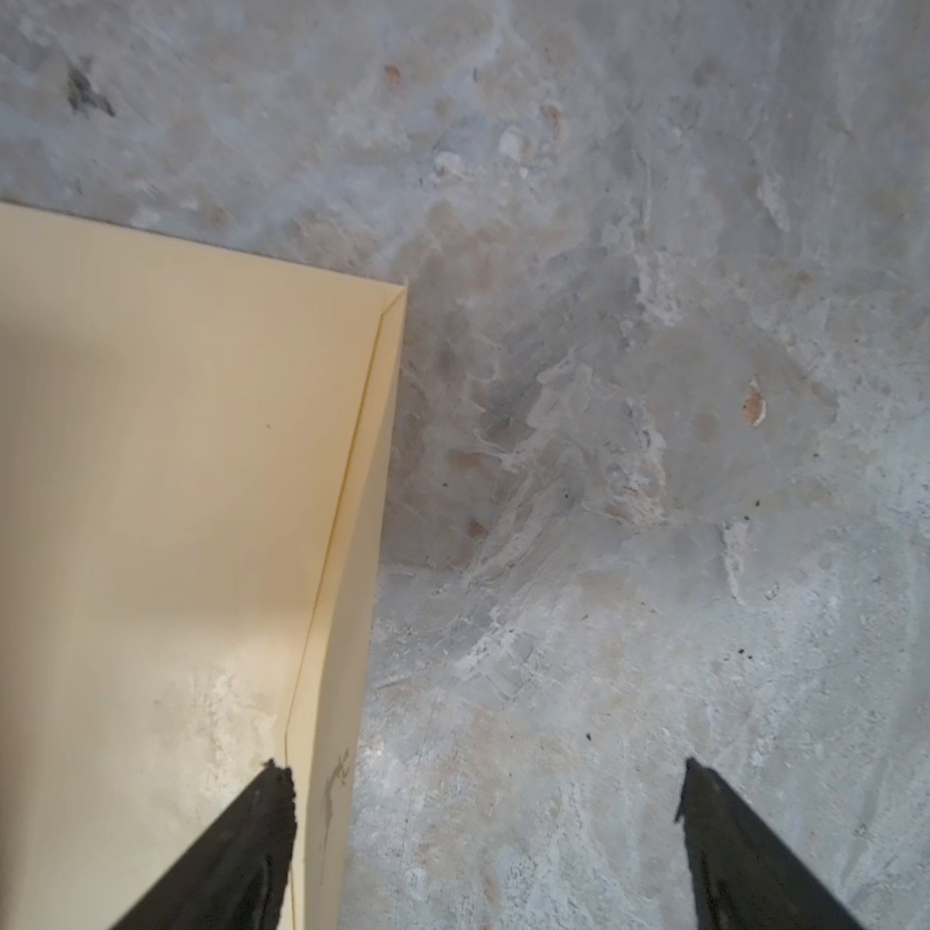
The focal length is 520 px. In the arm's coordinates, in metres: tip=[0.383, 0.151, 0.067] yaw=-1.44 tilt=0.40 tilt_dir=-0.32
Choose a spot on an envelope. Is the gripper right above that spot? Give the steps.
Envelope: pixel (126, 398)
Going straight down, the gripper lands at: (446, 675)
Gap right in the image: about -0.072 m
Gap up in the image: about 0.070 m
Image right, in the arm's axes = (cos(yaw), sin(yaw)) = (cos(-1.44), sin(-1.44)) = (0.130, -0.991)
Image up, in the arm's axes = (-sin(yaw), cos(yaw)) = (0.991, 0.130)
Move = gap right * image right + gap up * image up = -0.072 * (0.130, -0.991) + 0.070 * (0.991, 0.130) = (0.060, 0.080) m
New position = tip + move = (0.383, 0.151) + (0.060, 0.080) = (0.443, 0.231) m
Length of the move = sqrt(0.060^2 + 0.080^2) = 0.100 m
Lined up (within 0.02 m)? 0.100 >= 0.02, so no
